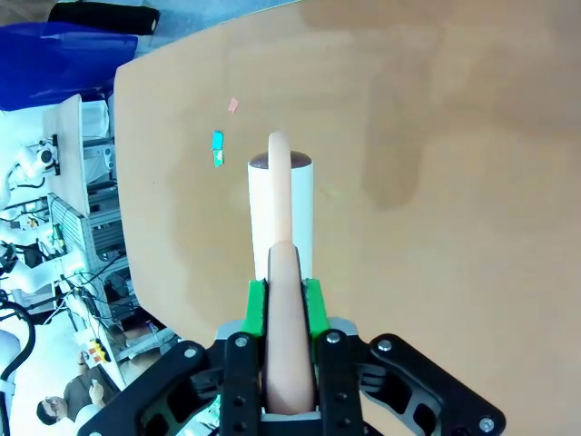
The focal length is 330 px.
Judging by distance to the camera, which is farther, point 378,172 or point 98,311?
point 98,311

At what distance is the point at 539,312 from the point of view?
236 mm

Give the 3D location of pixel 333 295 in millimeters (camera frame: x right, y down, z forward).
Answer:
(52, 85, 388)

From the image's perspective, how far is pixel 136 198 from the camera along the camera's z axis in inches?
26.92

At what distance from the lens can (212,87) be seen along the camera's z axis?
44.7cm

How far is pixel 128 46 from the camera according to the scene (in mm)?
1528

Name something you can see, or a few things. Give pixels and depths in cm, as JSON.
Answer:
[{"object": "lint roller", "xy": [281, 203], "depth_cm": 17.6}, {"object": "tiny pink scrap", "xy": [232, 104], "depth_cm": 42.6}, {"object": "table", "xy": [454, 182], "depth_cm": 27.2}]

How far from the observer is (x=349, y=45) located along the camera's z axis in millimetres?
304

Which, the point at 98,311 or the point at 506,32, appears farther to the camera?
the point at 98,311

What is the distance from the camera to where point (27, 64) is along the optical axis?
1.09m

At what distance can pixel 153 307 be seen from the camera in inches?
29.70

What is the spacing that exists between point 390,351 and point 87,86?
198.5cm

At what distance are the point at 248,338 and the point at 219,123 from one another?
39.6 centimetres

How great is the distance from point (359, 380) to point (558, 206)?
0.24m

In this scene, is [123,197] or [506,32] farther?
[123,197]

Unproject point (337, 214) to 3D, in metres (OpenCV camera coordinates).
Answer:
(0.051, -0.011, 0.361)

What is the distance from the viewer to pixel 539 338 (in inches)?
9.37

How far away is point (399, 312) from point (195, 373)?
282 millimetres
